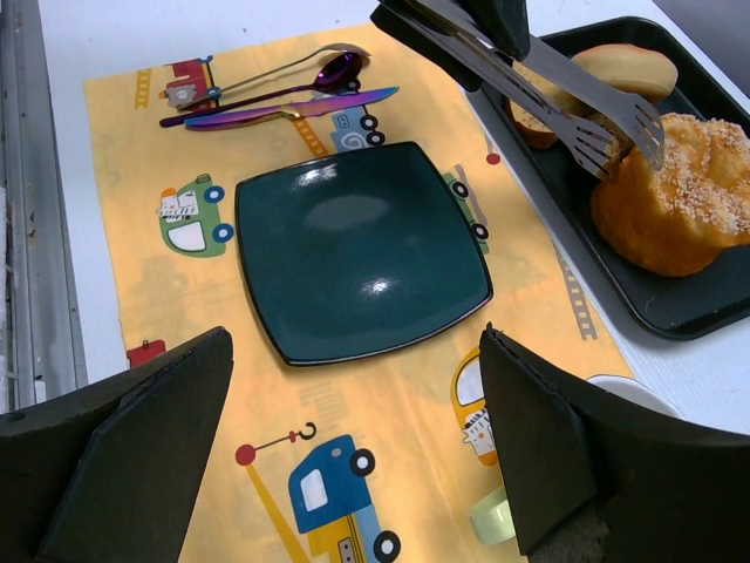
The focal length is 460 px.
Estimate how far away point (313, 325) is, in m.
0.34
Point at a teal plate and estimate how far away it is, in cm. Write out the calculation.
Position in the image: (363, 263)
Endpoints: (247, 285), (466, 222)
Size in pixels = √((466 − 247)² + (285 − 222)²) = 228 px
True size ≈ 18.5 cm
Distance = focal length × true size ÷ size in pixels = 460 × 18.5 ÷ 228 = 37.3 cm
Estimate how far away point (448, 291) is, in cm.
35.8
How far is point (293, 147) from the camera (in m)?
0.44
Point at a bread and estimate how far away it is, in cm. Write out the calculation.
Position in the image: (670, 219)
Endpoints: (670, 114), (670, 276)
Size in pixels = 276 − 114 = 162 px
True size ≈ 13.2 cm
Distance = focal length × true size ÷ size in pixels = 460 × 13.2 ÷ 162 = 37.5 cm
